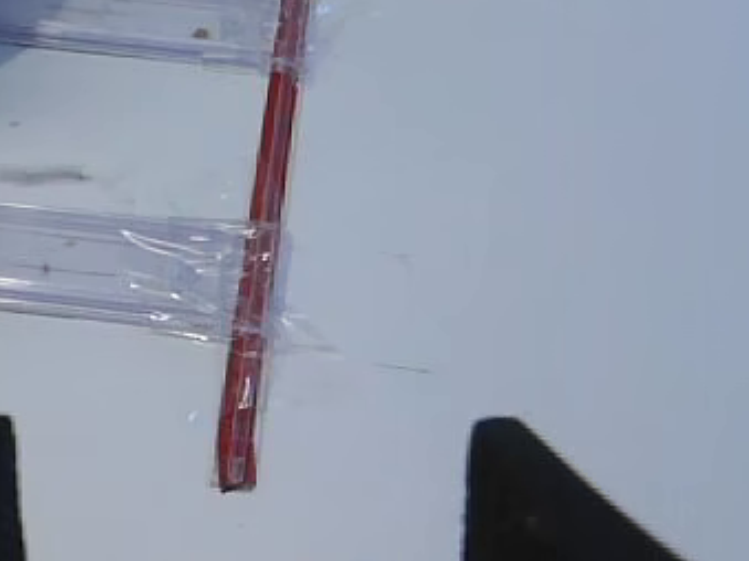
If you want to line up with the red strip @ x=283, y=80, is it a left or a right move?
Answer: right
Quick check: fingertips to the red strip @ x=283, y=80, along the approach axis, how far in millimetres? Number only.
Answer: 274
